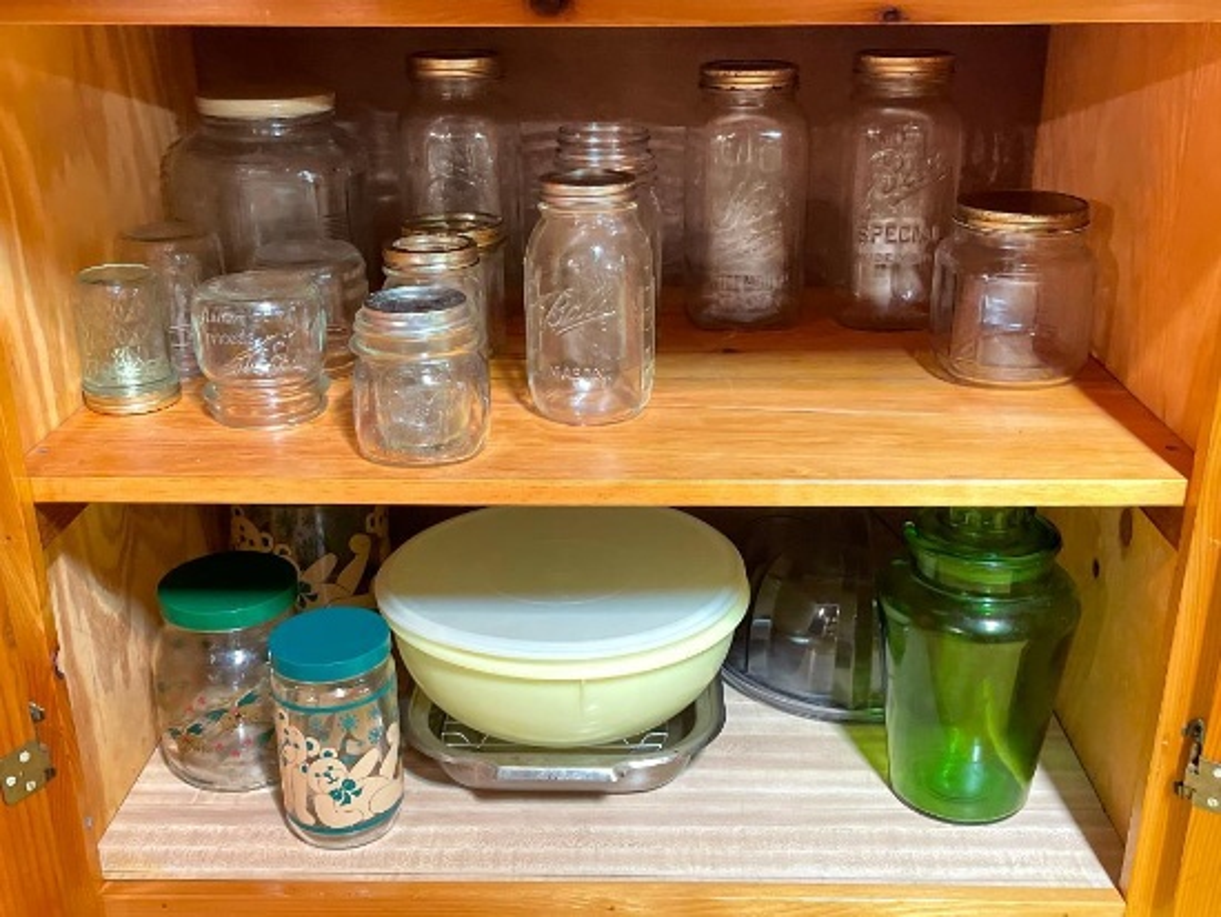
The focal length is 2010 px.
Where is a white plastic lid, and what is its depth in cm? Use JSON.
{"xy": [562, 582], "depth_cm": 165.3}
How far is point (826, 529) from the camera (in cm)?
181.6
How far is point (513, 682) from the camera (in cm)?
156.0
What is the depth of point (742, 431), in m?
1.490
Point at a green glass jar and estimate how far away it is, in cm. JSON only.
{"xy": [973, 658], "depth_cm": 160.2}
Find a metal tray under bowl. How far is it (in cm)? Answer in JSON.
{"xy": [567, 762], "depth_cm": 160.8}
